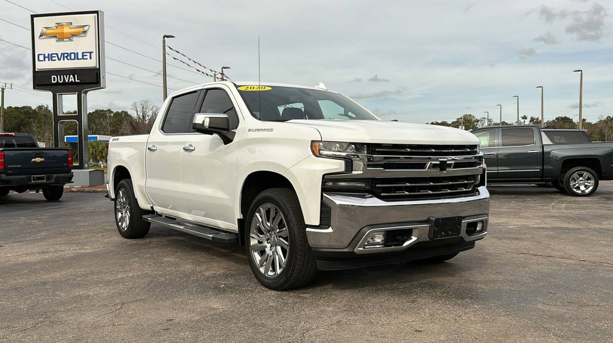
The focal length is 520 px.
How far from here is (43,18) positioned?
19.6 metres

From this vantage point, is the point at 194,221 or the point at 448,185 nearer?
the point at 448,185

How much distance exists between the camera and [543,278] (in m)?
4.88

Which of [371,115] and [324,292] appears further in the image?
[371,115]

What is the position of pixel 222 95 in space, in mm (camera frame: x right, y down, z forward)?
(-913, -828, 5605)

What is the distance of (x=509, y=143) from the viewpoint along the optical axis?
529 inches

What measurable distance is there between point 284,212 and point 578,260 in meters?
3.49

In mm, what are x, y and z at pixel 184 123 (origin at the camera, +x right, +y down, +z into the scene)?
(-1429, -564, 6086)

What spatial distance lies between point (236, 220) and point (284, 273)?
885 millimetres

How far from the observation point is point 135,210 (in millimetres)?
7039

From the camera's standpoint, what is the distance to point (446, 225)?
4.27 metres

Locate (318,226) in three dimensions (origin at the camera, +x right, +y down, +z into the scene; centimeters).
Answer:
(9, 43, 406)

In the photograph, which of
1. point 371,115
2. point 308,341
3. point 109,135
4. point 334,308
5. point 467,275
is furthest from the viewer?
point 109,135

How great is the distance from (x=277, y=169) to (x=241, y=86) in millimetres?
1501

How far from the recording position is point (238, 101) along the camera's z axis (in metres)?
5.21

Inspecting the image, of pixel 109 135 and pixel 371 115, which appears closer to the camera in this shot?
pixel 371 115

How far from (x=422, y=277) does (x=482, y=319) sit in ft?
4.10

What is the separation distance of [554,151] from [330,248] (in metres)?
10.9

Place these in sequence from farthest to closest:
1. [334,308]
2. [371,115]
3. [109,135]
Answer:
[109,135]
[371,115]
[334,308]

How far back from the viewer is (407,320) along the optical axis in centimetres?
374

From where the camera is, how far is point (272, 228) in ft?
14.9

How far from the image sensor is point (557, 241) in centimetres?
682

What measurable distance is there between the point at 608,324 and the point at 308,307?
84.1 inches
